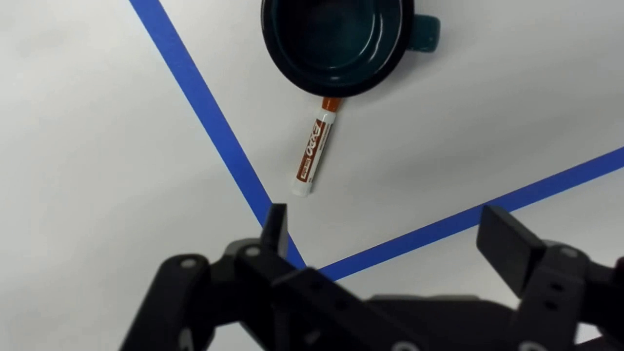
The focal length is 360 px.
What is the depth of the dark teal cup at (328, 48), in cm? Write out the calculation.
Physical size ≈ 12.9 cm
Opposite edges: (267, 48), (435, 48)
Apparent size = 435 - 267 = 168 px
Depth = focal length × physical size / apparent size = 360 × 12.9 / 168 = 27.6 cm
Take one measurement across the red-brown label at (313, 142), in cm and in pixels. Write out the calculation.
Physical size ≈ 6.5 cm
Opposite edges: (301, 180), (321, 121)
Apparent size = √((321 - 301)² + (180 - 121)²) = 62 px
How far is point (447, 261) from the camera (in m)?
0.423
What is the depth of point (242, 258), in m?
0.111
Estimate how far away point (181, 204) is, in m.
0.384
